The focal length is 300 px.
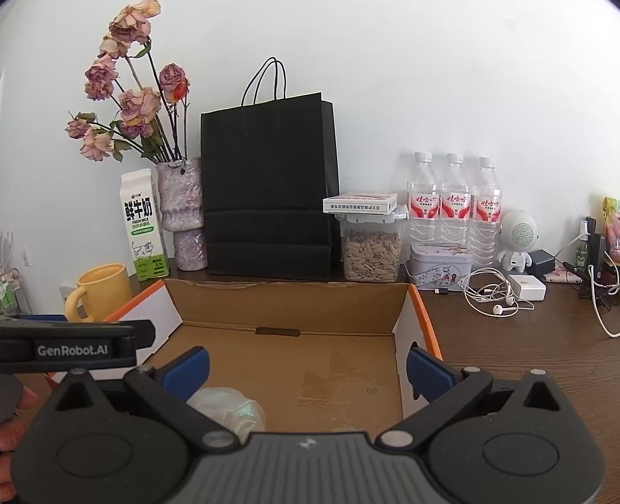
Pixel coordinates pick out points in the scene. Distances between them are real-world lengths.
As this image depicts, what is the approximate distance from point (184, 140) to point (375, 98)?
1.303 feet

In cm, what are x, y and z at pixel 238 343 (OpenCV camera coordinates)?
(-8.8, 11.1, 35.6)

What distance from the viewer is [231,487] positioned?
0.04 metres

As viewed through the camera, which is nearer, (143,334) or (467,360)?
(143,334)

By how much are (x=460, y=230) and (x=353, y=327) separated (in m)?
0.31

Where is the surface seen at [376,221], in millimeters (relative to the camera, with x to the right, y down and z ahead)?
(104, -49, 468)

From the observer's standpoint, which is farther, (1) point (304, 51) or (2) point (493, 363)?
(1) point (304, 51)

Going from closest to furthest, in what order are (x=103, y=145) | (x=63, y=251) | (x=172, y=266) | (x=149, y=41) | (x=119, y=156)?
(x=149, y=41)
(x=103, y=145)
(x=119, y=156)
(x=172, y=266)
(x=63, y=251)

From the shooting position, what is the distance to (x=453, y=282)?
18.13 inches

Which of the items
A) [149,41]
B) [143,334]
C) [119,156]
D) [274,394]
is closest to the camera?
[143,334]

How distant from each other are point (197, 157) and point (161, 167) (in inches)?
3.07

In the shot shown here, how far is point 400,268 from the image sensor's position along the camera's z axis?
21.36 inches

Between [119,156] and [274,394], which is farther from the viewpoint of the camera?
[119,156]

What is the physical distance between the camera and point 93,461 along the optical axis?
0.04m

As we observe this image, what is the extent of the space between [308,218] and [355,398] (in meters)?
0.33

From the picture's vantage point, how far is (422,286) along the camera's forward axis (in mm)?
472

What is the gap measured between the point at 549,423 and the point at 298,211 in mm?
491

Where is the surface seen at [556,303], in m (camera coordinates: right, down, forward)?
(0.417, 0.076, 0.383)

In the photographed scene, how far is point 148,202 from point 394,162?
1.628ft

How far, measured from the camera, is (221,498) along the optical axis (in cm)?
3.5

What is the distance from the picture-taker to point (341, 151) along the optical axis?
22.75 inches

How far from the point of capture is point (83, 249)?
87.2 cm

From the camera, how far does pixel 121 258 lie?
0.82m
